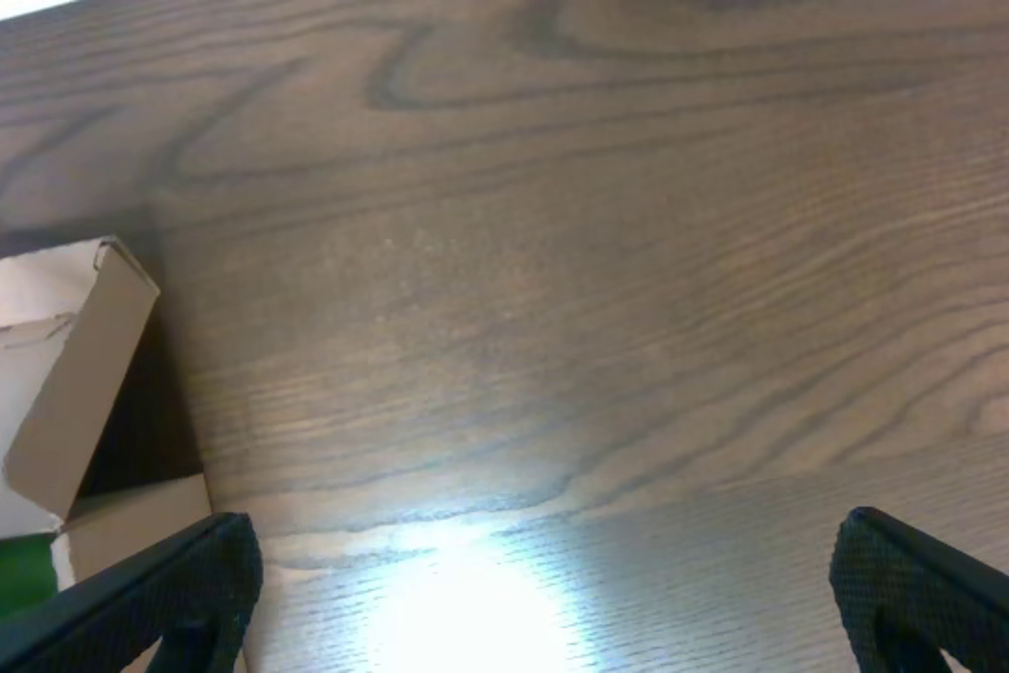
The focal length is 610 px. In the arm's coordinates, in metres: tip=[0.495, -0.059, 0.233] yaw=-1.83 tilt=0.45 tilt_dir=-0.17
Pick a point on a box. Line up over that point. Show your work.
Box: at (51, 307)
Where the gripper would land: (561, 404)
Error right in the image ≈ -0.284 m
Error up in the image ≈ 0.052 m
Image right, in the arm's axes = (cos(yaw), sin(yaw)) = (cos(-1.83), sin(-1.83)) = (-0.256, -0.967)
Image up, in the arm's axes = (-sin(yaw), cos(yaw)) = (0.967, -0.256)
Move = error right × image right + error up × image up = -0.284 × (-0.256, -0.967) + 0.052 × (0.967, -0.256) = (0.123, 0.261) m
Goal = tip + move = (0.495, -0.059) + (0.123, 0.261) = (0.618, 0.202) m
Distance to move = √(0.123² + 0.261²) = 0.289 m
Already lined up (within 0.02 m)? 0.289 ≥ 0.02, so no
